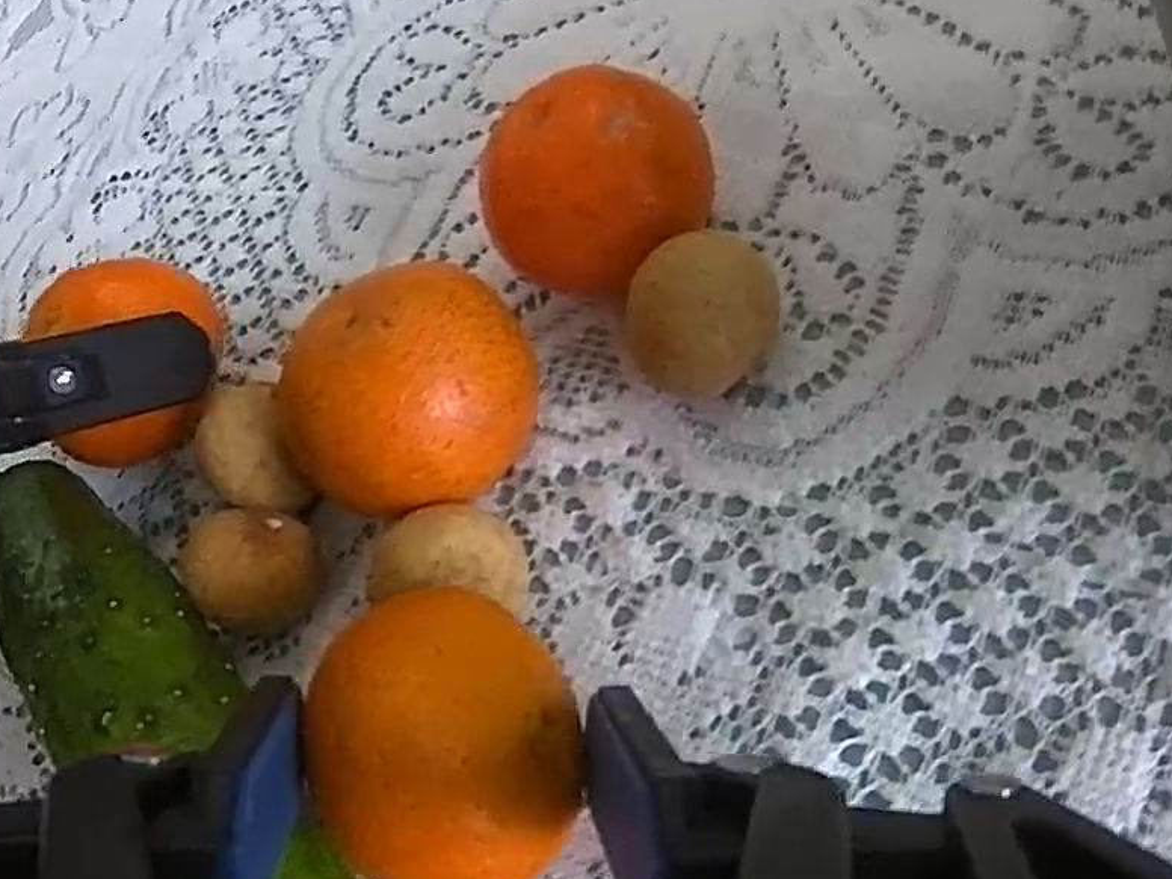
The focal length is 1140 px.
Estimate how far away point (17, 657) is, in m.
0.200
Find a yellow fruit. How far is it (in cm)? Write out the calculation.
Location: (704, 314)
Edge pixels: (702, 231), (702, 397)
Span in pixels = 397 - 231 = 166 px
Real span ≈ 2.8 cm
Depth = focal length * real span / span in pixels = 1140 * 2.8 / 166 = 19.2 cm
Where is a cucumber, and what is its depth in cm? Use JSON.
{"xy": [100, 635], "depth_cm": 19.4}
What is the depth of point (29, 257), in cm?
34.1
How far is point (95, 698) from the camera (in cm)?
18.4
